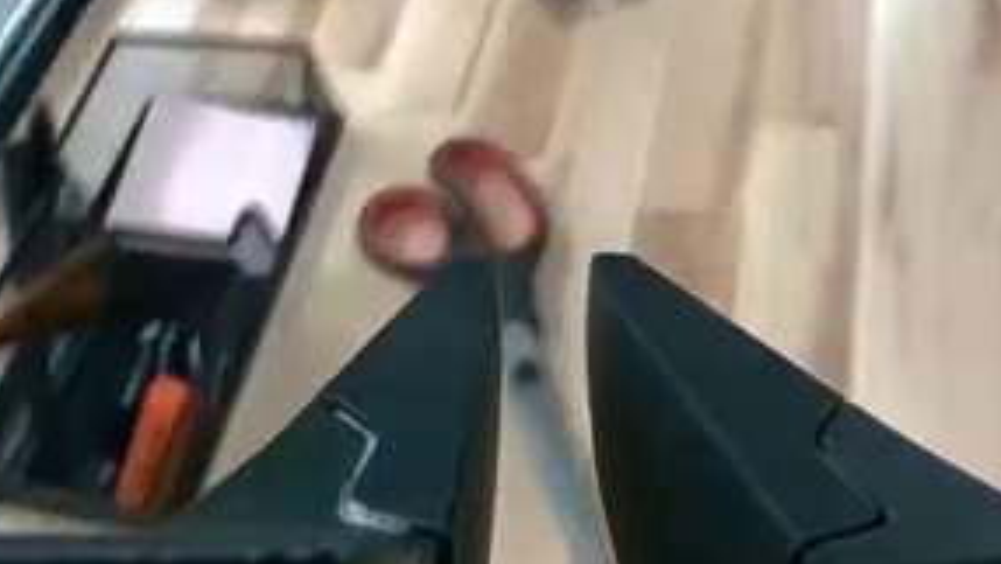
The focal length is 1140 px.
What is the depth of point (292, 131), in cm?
51.2
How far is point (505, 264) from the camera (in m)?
0.467
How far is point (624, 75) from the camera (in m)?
0.523
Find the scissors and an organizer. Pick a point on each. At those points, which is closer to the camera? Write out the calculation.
Scissors: pixel (456, 218), depth ≈ 48.6 cm
Organizer: pixel (26, 429), depth ≈ 43.4 cm
Comparison: 43.4 < 48.6
Closer: organizer
